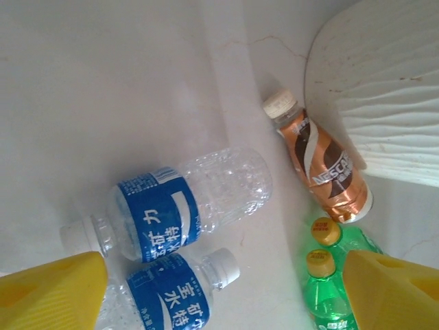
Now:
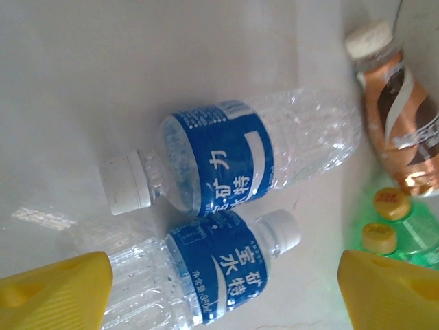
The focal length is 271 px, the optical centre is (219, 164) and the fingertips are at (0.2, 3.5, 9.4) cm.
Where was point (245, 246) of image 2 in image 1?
[185, 282]
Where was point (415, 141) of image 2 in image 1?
[329, 178]
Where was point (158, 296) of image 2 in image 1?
out of view
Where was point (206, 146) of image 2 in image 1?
[141, 207]
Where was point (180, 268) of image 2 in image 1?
[132, 307]
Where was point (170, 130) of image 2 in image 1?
[115, 197]
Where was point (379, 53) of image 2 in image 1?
[288, 113]
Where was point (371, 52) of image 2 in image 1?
[282, 113]
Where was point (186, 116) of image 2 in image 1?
[127, 185]
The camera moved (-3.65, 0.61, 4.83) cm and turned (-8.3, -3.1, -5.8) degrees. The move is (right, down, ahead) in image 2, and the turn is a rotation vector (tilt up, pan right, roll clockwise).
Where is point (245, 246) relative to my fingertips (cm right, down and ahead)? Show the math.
Same point in image 1: (185, 282)
Lens distortion: small
Corrected for the turn = (185, 282) rotated by (8.3, 3.1, 5.8) degrees = (192, 234)
Parallax in x = 192 − 245 = -53 px
Pixels from centre = 192 − 219 = -27 px
Depth = (focal length × move right − pixels from centre × move ahead) ÷ parallax = (271 × (-3.65) − (-27) × 4.83) ÷ (-53) = (-989.15 − (-130.41)) ÷ (-53) = -858.74 ÷ (-53) = 16.2 cm
Right of the camera = (x − centre x) × depth ÷ focal length = (245 − 219) × 16.2 ÷ 271 = 1.6 cm
Down from the camera = (y − centre y) × depth ÷ focal length = (246 − 164) × 16.2 ÷ 271 = 4.9 cm
Offset = (right, down, depth) − fingertips = (1.6, 4.9, 16.2) − (0.2, 3.5, 9.4) = (1.4, 1.4, 6.8) cm
Between the fingers? no
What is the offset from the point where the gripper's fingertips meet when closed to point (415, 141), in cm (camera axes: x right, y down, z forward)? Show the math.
Same point in image 1: (329, 178)
Lens distortion: small
Corrected for the turn = (329, 178) rotated by (8.3, 3.1, 5.8) degrees = (346, 151)
Parallax in x = 346 − 415 = -69 px
Pixels from centre = 346 − 219 = 127 px
Depth = (focal length × move right − pixels from centre × move ahead) ÷ parallax = (271 × (-3.65) − 127 × 4.83) ÷ (-69) = (-989.15 − 613.41) ÷ (-69) = -1602.56 ÷ (-69) = 23.2 cm
Right of the camera ≈ 17.0 cm
Down from the camera ≈ -2.0 cm
Offset = (right, down, depth) − fingertips = (17.0, -2.0, 23.2) − (0.2, 3.5, 9.4) = (16.8, -5.5, 13.8) cm
Between the fingers? no
